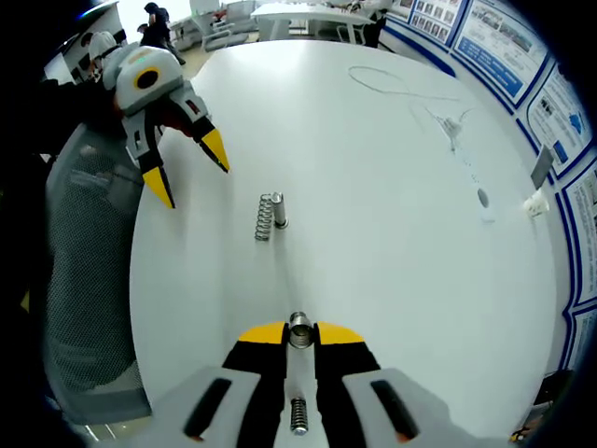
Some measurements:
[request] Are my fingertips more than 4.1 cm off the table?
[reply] yes
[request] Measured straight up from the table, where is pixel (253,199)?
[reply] 0.0 cm
